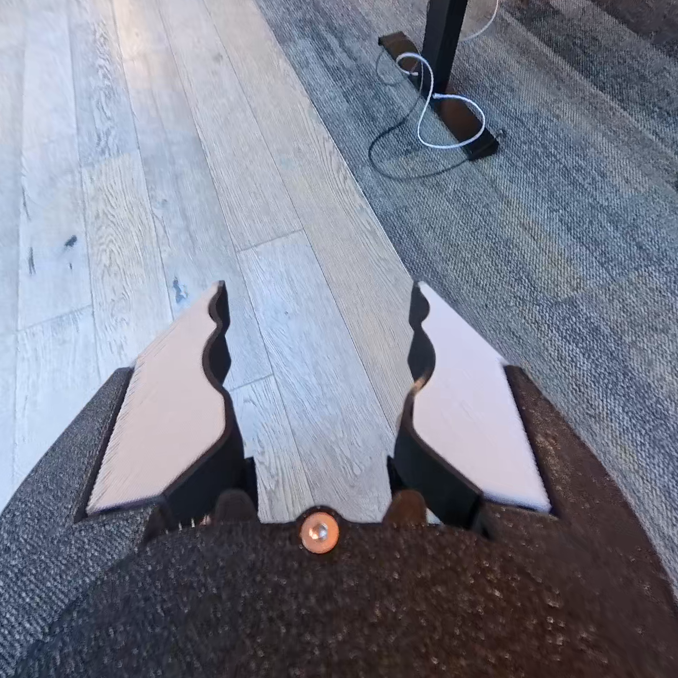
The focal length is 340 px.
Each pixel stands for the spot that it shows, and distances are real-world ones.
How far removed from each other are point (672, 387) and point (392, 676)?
82.5 centimetres

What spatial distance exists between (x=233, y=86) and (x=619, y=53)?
112.8 cm

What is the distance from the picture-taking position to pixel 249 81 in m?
0.958

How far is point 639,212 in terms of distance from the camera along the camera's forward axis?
75.8 cm

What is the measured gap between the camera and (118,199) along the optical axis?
81.5cm

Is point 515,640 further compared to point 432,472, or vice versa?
point 432,472

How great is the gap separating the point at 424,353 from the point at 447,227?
73.8 centimetres

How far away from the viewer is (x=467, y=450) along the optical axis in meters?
0.071

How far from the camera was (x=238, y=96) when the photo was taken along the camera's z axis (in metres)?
0.936

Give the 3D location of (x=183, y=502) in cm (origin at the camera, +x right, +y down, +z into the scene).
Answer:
(-2.9, 3.0, 6.4)

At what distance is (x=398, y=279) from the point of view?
71.3 centimetres

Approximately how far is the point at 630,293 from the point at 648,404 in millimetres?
221

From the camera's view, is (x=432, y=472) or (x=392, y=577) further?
(x=432, y=472)

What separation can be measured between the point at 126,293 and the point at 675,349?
109.8 centimetres

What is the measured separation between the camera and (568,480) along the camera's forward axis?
0.067 meters

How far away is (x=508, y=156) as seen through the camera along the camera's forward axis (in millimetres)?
828

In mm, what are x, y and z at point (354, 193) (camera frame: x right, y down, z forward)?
(35, -357, 798)

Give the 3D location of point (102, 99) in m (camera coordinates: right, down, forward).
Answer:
(-0.735, -0.744, 0.957)

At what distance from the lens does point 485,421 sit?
77 mm

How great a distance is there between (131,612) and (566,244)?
0.894 meters
